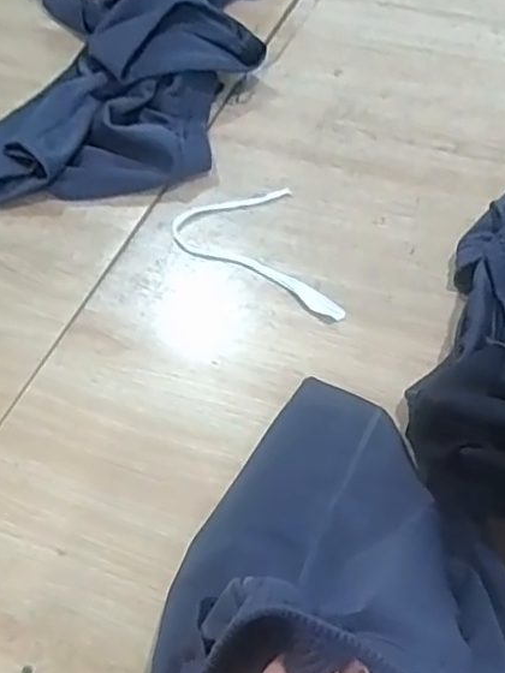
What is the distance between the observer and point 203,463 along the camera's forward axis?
590mm

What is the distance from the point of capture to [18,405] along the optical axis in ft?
2.150

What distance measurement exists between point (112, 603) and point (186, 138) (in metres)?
0.524

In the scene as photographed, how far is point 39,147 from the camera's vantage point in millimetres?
825

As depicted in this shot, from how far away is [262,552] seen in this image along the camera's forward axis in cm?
48.7

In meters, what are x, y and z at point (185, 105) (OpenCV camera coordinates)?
(-0.079, -0.278, 0.873)

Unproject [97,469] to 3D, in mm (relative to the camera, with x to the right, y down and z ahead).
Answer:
(-135, 117, 603)

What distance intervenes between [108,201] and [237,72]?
246mm

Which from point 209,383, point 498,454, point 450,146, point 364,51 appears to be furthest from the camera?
point 364,51

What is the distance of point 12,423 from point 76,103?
16.92 inches

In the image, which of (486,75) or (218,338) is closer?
(218,338)

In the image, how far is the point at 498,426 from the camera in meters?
0.449

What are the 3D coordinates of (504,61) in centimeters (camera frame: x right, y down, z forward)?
(32.1, -34.7, 88.4)

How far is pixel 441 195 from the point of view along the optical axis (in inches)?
29.14

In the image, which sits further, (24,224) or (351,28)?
(351,28)

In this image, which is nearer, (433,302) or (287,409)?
(287,409)

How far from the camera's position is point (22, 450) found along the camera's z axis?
2.060 ft

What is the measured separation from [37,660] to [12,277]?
407 millimetres

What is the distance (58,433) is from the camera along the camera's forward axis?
0.635 meters

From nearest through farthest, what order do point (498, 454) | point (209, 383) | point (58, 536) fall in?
point (498, 454), point (58, 536), point (209, 383)

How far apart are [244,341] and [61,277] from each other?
221 mm

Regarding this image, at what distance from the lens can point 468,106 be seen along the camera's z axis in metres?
0.844

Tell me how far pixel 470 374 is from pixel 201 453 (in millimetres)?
239
